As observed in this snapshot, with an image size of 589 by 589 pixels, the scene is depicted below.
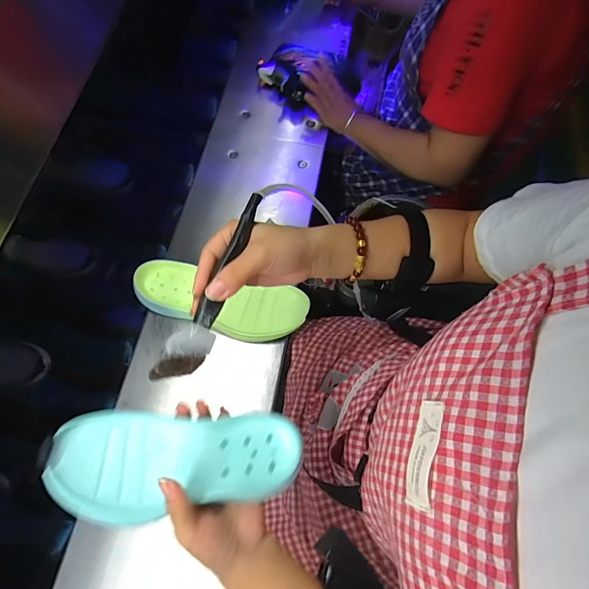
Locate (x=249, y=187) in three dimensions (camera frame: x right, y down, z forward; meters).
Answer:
(-0.089, -0.214, 0.746)

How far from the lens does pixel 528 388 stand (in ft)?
0.666

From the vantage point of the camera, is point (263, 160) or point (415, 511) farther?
point (263, 160)

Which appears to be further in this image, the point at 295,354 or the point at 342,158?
the point at 342,158

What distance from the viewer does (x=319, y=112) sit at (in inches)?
29.98

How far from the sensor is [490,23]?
0.474m

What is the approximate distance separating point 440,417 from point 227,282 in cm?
18.1

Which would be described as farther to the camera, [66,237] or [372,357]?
[66,237]

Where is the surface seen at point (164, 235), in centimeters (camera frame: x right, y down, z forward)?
(-25.8, -11.7, 73.9)

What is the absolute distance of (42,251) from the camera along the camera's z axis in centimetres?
68.5

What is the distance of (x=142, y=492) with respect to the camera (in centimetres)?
29.9

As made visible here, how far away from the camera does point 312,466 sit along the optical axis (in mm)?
496

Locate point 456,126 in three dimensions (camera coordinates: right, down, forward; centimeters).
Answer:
(26.0, -26.9, 59.8)

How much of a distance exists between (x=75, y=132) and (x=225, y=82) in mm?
358

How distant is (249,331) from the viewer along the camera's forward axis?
59.6 centimetres

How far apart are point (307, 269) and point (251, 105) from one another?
0.625m

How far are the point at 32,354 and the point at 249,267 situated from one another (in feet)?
1.674

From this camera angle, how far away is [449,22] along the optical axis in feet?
1.824

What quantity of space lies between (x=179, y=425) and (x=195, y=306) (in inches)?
4.51

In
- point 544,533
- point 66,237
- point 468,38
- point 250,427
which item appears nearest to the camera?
point 544,533

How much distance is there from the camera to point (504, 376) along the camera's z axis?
0.216 m

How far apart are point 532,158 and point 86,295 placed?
0.918 metres

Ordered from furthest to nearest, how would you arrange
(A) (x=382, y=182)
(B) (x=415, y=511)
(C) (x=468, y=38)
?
(A) (x=382, y=182) > (C) (x=468, y=38) > (B) (x=415, y=511)
